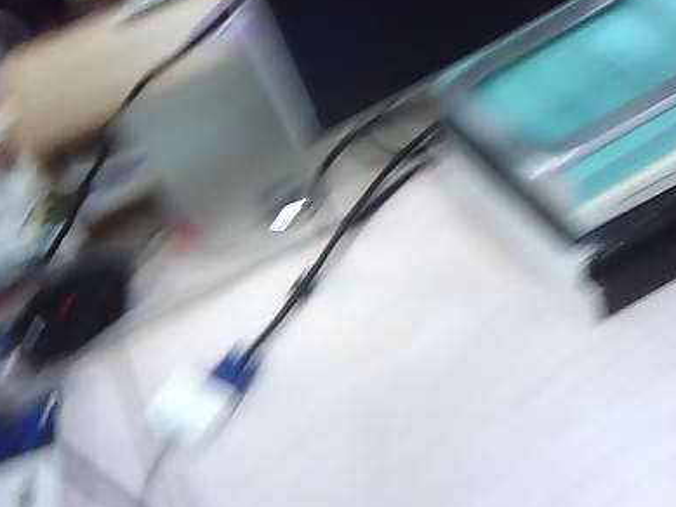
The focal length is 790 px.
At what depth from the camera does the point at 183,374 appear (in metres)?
0.61

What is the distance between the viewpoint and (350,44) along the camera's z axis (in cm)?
45.1

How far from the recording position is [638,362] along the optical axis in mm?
511

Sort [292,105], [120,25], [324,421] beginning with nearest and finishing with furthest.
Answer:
[292,105]
[324,421]
[120,25]

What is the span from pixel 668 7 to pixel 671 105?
0.12 m

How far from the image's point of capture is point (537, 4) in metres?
0.49

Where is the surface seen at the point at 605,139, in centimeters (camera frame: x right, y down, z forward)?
(17.9, -7.6, 51.9)

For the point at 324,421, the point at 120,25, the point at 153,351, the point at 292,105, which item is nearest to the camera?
the point at 292,105

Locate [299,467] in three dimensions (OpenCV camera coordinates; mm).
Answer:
(-26, 144, 535)

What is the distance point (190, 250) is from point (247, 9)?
0.34m

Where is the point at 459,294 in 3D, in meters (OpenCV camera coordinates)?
(0.093, 0.031, 0.599)

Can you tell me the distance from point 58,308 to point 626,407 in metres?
0.46

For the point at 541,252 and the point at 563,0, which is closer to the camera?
the point at 563,0

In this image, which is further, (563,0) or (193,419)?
(193,419)

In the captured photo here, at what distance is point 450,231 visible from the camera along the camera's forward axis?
648 millimetres

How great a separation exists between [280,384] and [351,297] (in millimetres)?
91

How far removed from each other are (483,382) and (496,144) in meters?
0.17

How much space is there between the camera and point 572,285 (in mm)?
553

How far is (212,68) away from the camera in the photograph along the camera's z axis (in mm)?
619

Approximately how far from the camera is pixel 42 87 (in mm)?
744

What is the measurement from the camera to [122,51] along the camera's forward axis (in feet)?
2.46

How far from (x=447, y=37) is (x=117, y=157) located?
34.6 cm

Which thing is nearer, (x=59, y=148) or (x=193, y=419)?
(x=193, y=419)
